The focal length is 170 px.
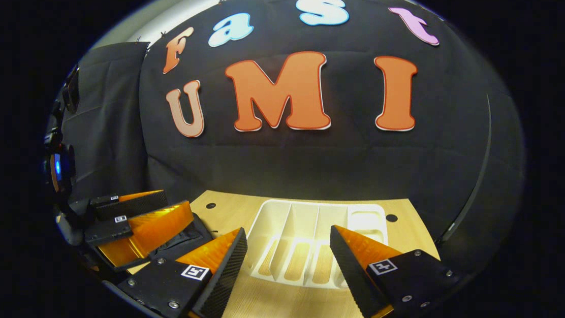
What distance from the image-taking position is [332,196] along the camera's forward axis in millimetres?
664

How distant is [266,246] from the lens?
0.472 metres

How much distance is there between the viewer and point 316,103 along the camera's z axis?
0.504 metres

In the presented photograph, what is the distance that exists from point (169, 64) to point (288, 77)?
67.8 cm

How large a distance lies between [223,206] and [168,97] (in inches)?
28.30

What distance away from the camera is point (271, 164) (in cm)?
66.9

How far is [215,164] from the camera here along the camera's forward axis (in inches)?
29.81

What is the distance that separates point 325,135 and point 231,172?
47.6cm

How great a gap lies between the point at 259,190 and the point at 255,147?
0.250 meters

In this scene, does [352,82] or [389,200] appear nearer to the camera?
[352,82]

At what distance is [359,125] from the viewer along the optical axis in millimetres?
496

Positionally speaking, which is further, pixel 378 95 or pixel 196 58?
pixel 196 58

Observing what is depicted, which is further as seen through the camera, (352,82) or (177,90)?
(177,90)

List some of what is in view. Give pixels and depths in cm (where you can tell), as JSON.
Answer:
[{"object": "tabletop", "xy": [405, 236], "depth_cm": 39.5}, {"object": "schoolbag", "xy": [184, 237]}, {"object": "white cutlery tray", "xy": [311, 244], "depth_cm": 47.8}]

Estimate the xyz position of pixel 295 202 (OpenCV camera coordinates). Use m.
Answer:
(0.038, 0.139, 0.440)

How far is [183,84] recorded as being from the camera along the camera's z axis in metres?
0.590

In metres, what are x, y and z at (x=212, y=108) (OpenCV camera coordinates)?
(-0.294, -0.245, 0.614)

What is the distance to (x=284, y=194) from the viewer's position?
73.2cm
